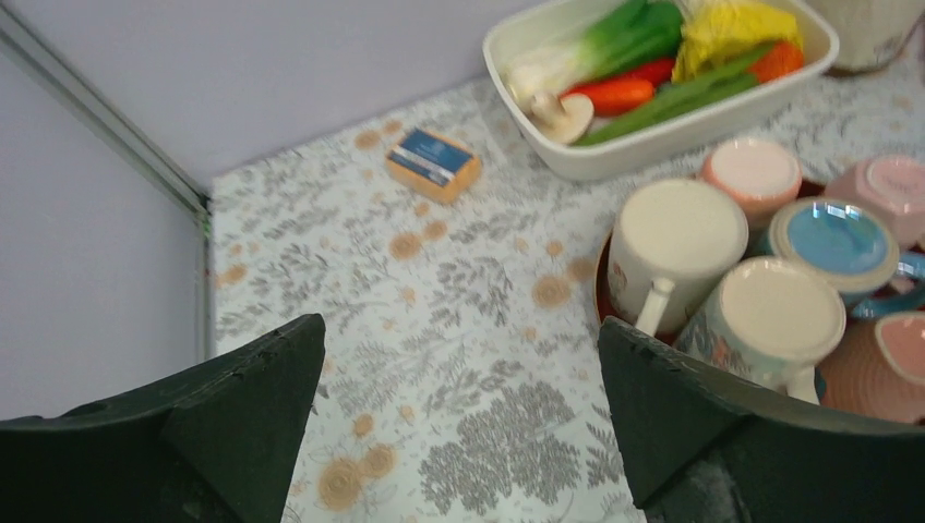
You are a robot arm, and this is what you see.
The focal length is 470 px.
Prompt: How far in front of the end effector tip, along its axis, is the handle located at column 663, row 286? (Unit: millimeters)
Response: About 142 mm.

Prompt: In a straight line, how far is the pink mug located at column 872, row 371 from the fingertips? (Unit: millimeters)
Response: Close to 334 mm.

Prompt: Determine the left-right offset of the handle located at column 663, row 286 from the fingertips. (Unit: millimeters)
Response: Something like 157 mm right.

